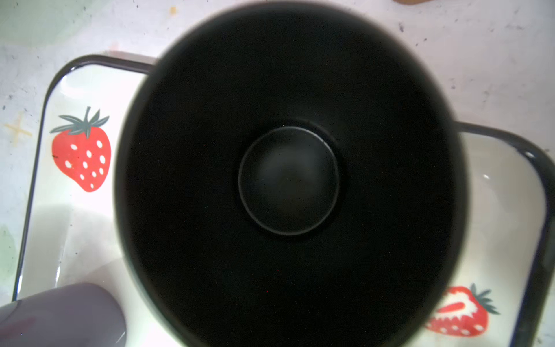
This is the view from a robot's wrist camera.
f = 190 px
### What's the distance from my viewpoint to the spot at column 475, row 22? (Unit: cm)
12.6 centimeters

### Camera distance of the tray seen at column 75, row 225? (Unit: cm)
16.7 centimeters

